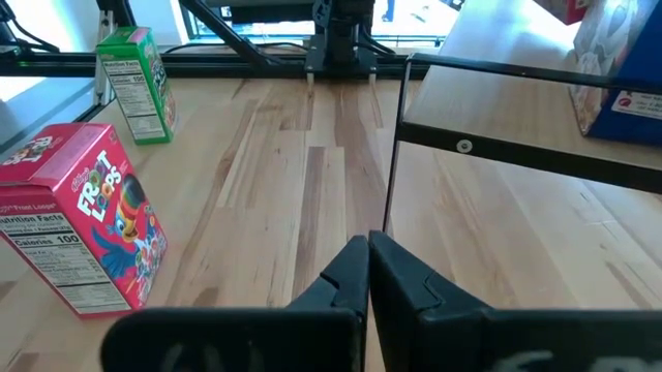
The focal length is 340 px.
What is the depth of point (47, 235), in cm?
18.8
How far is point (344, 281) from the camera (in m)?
0.07
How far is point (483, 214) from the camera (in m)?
0.33
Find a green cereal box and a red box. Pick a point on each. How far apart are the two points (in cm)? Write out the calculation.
Green cereal box: at (127, 51), depth ~ 35.3 cm
Red box: at (81, 227), depth ~ 19.0 cm
Difference in the image plane ~ 18.4 cm
Depth difference = 35.3 - 19.0 = 16.3 cm
Distance = sqrt(difference in the image plane**2 + depth difference**2) = sqrt(18.4**2 + 16.3**2) = 24.6 cm
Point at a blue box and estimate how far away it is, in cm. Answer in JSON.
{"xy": [619, 34], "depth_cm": 15.8}
